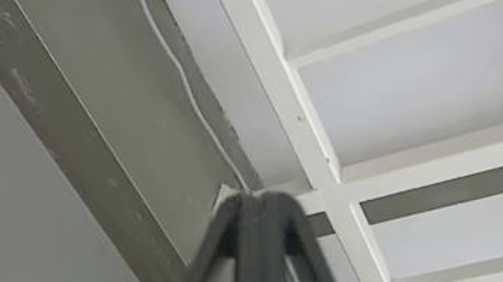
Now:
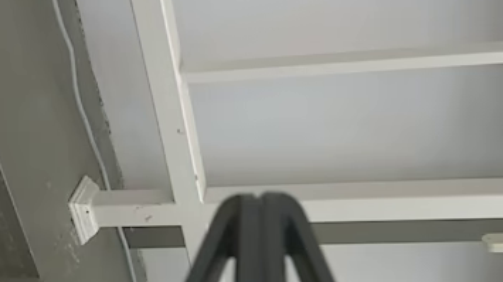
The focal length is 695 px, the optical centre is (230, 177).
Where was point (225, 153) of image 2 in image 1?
[354, 129]
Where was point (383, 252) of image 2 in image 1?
out of view
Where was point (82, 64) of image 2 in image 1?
[193, 77]
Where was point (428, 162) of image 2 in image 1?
out of view
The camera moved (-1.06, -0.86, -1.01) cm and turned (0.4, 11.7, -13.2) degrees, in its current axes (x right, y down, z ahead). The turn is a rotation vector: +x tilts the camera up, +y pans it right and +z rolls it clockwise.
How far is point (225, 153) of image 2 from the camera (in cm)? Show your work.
Same point in image 1: (354, 129)
Lens distortion: small
Without the rotation = (354, 129) rotated by (-0.4, -11.7, 13.2) degrees = (219, 148)
Disparity in x = 219 − 225 = -6 px, too small to triangulate
Depth ≈ 118.2 cm
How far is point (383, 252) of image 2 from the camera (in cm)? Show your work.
Same point in image 1: out of view, so can't triangulate
Depth ≈ 116.8 cm
